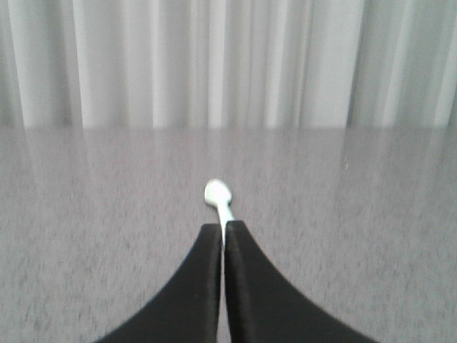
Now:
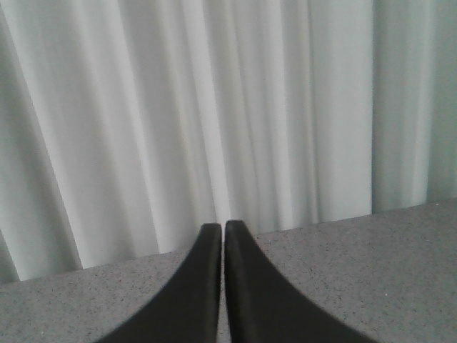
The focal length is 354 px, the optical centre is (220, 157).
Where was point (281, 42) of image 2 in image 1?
out of view
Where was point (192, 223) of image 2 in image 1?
[187, 106]
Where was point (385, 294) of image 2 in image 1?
[346, 158]
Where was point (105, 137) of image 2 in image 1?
[122, 9]
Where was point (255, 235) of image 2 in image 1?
[241, 128]
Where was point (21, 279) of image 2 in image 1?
[25, 122]
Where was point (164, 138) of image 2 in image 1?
[175, 19]
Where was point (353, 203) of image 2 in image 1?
[332, 114]
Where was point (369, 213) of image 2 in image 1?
[345, 124]
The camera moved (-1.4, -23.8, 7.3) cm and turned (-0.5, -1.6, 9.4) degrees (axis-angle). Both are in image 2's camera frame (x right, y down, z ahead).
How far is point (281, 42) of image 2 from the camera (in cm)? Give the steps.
In image 1: out of view, so can't triangulate
Depth ≈ 59.0 cm
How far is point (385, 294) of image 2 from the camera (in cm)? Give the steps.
In image 1: (346, 158)
Lens distortion: small
Without the rotation = (346, 158) rotated by (0.5, 1.6, -9.4) degrees = (355, 133)
Shift in y = 133 - 294 = -161 px
Pixels from centre = 133 - 157 = -24 px
Depth = (focal length × move down - pixels from centre × move ahead) / shift = (354 × (-23.8) - (-24) × 7.3) / (-161) = (-8425.2 - (-175.2)) / (-161) = -8250 / (-161) = 51.2 cm
